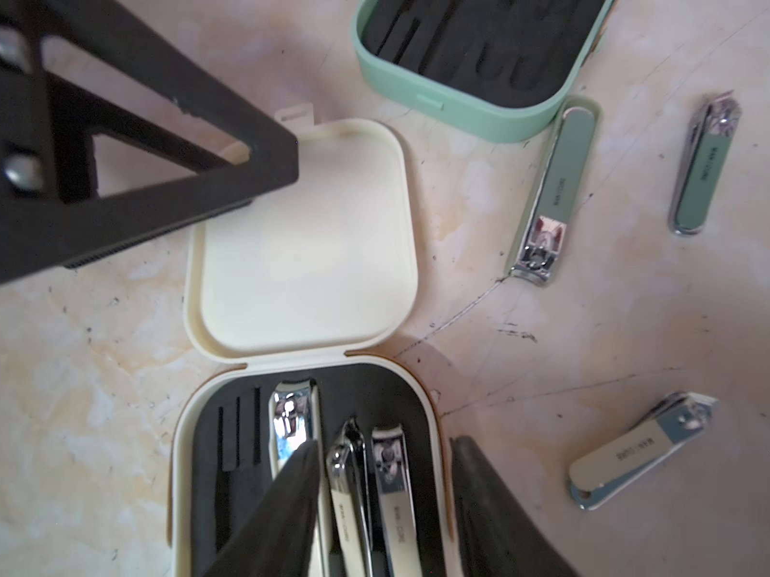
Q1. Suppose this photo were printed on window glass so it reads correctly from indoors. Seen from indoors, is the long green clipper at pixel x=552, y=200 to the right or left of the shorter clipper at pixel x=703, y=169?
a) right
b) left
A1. b

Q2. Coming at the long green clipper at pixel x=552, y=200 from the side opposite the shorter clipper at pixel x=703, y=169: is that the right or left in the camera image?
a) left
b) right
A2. a

